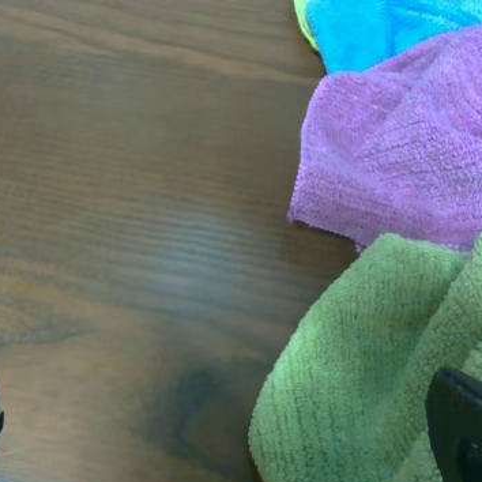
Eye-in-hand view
end effector lateral offset to the purple cloth located at column 459, row 142: 10.7 cm to the right.
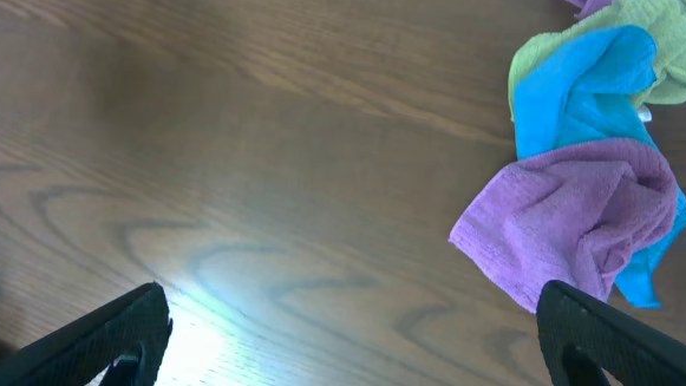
end effector lateral offset to the purple cloth located at column 575, row 207: 20.8 cm to the right.
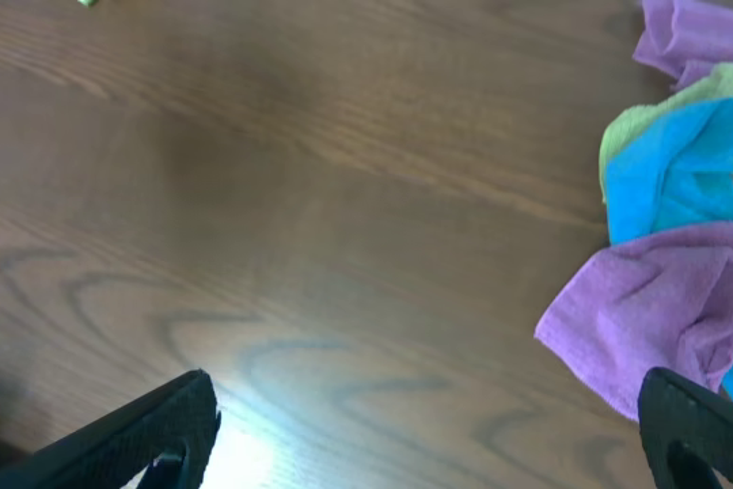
end effector lateral offset to the blue cloth located at column 671, row 184: 22.5 cm to the right.
